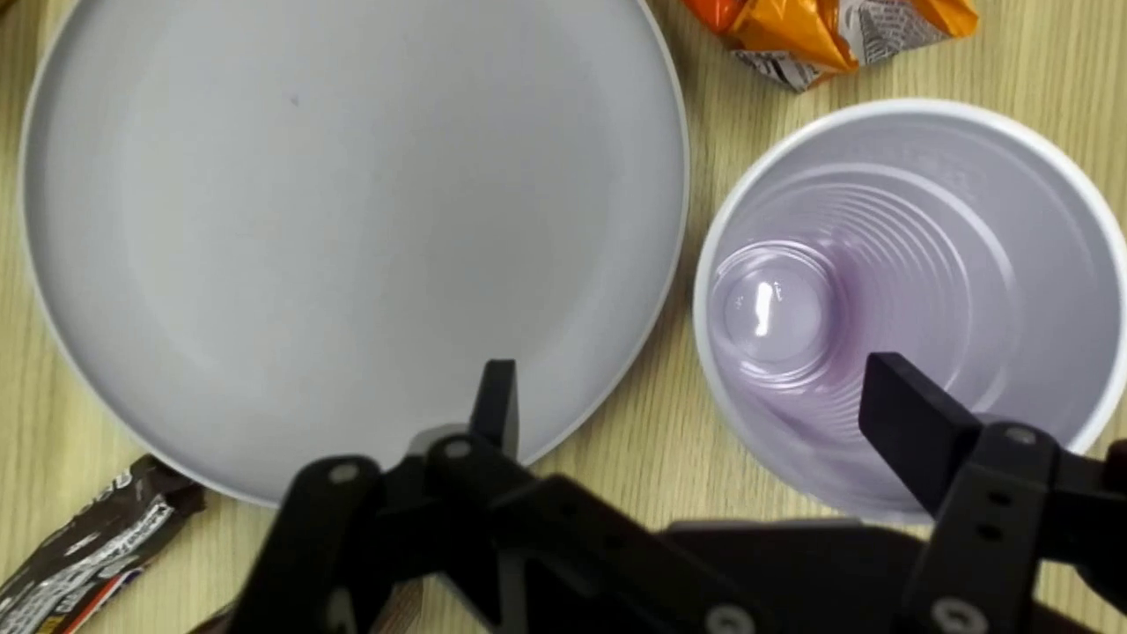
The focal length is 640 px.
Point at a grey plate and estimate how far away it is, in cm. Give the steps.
Location: (351, 220)
Endpoints: (29, 253), (679, 253)
Span in the image = 679 - 29 = 650 px
Real span: about 25.7 cm
Depth = focal length * real span / span in the image = 640 * 25.7 / 650 = 25.3 cm
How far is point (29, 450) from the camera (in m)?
0.272
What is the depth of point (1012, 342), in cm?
16.1
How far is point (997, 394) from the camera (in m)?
0.163
